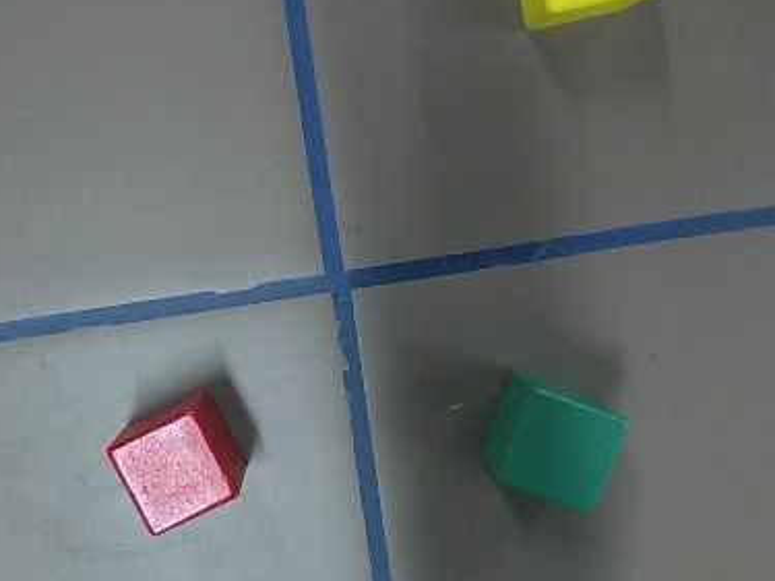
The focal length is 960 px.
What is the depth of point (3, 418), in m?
0.511
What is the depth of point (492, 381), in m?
0.499
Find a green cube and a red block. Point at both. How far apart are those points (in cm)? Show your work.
Green cube: at (554, 441), depth ≈ 46.0 cm
Red block: at (178, 457), depth ≈ 46.1 cm
Gap across the image ≈ 18.1 cm
Depth gap = 46.1 − 46.0 = 0.1 cm
Distance = √(gap across the image² + depth gap²) = √(18.1² + 0.1²) = 18.1 cm
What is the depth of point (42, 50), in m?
0.477
